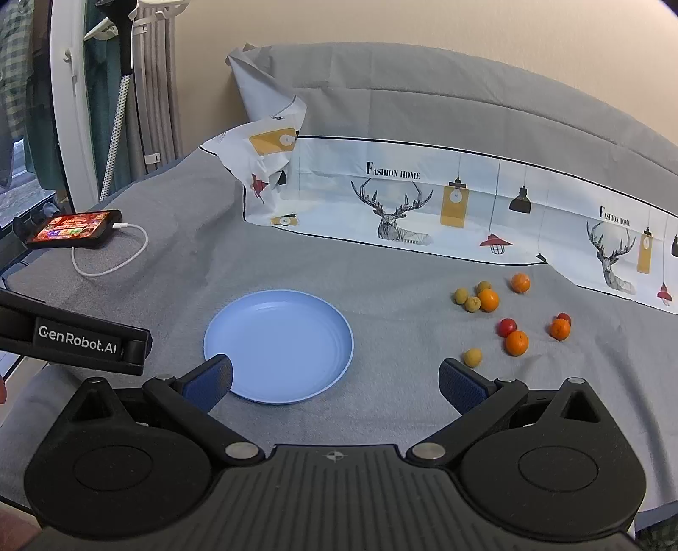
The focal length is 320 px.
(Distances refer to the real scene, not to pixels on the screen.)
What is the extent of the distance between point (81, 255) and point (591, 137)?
1.005m

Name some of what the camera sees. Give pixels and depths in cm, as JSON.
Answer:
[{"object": "empty light-blue plate", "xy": [296, 309], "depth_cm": 46.3}]

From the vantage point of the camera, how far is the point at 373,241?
644 mm

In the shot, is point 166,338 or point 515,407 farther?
point 166,338

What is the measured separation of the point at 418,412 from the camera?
0.346 meters

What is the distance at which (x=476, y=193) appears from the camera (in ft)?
2.161

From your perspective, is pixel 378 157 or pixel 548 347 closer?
pixel 548 347

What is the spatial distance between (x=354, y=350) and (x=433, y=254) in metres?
0.301

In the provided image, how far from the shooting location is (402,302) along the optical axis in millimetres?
504

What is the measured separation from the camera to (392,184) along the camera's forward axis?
2.293 feet

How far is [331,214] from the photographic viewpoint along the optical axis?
715mm

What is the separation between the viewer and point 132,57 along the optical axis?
520 millimetres

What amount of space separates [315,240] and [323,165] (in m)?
0.205

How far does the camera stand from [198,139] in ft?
3.137

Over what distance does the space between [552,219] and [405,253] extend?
39.2 cm

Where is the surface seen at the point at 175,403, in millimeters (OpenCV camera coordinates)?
(-43, 32, 72)

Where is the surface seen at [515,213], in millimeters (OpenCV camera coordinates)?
(419, -167, 650)

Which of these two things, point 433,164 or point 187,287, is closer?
point 187,287
